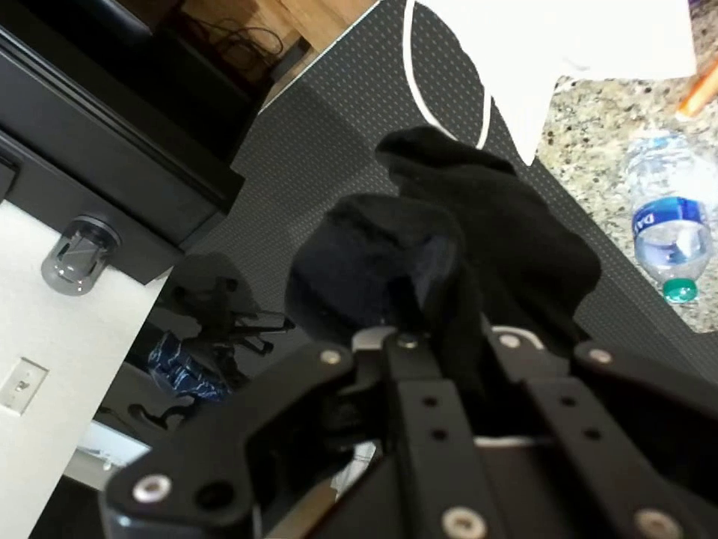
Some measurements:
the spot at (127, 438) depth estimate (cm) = 310.9
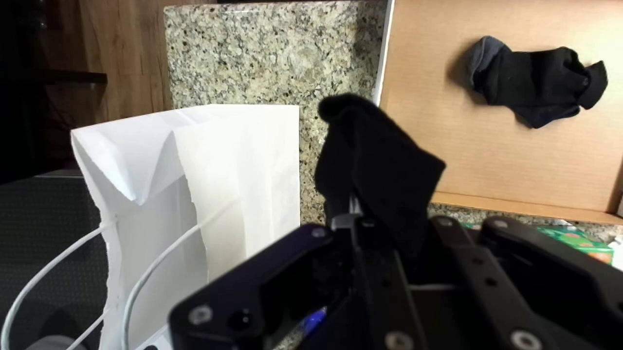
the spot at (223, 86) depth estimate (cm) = 57.9
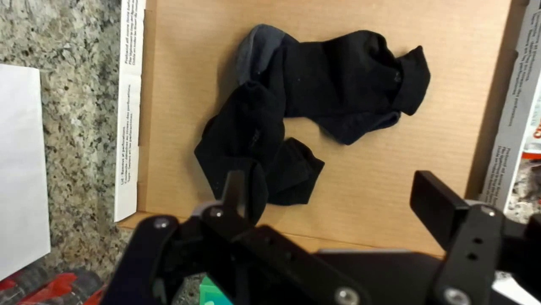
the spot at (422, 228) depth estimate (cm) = 35.3
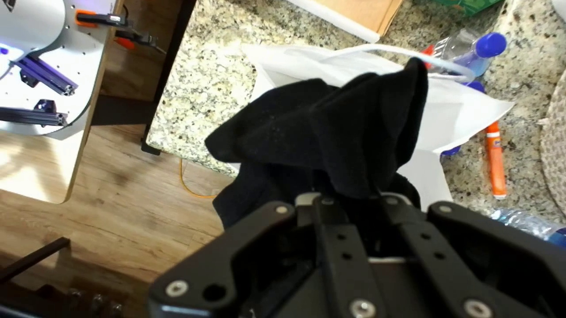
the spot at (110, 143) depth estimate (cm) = 143.8
